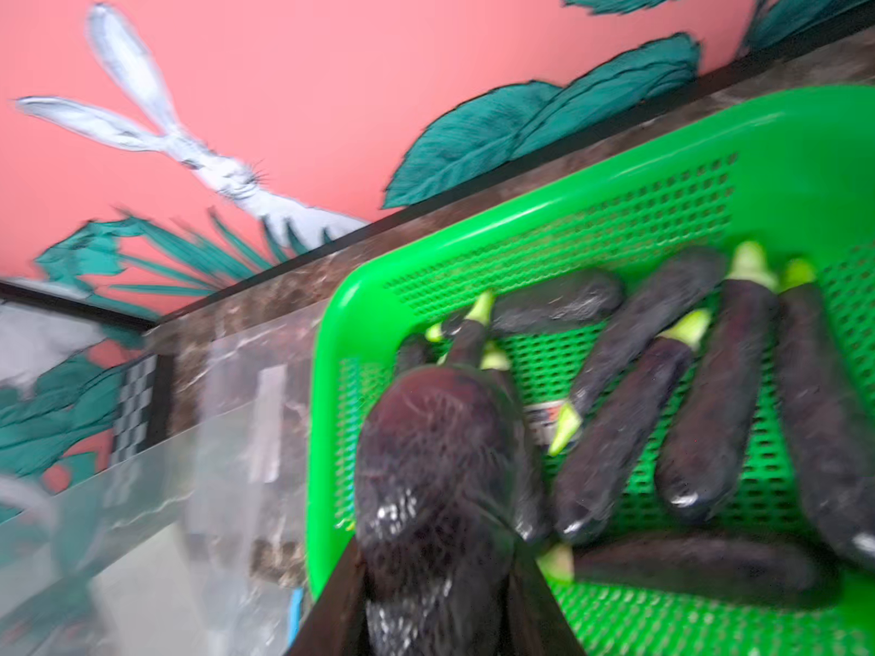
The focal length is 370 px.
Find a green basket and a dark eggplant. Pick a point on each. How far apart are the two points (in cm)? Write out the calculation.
Green basket: at (820, 171), depth: about 18.9 cm
Dark eggplant: at (706, 440), depth: about 20.9 cm
Gap across the image: about 14.1 cm
Depth gap = 20.9 - 18.9 = 2.0 cm
Straight-line distance = sqrt(gap across the image^2 + depth gap^2) = sqrt(14.1^2 + 2.0^2) = 14.2 cm
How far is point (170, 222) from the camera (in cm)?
49.5
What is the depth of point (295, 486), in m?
0.437
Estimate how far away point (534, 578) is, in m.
0.075
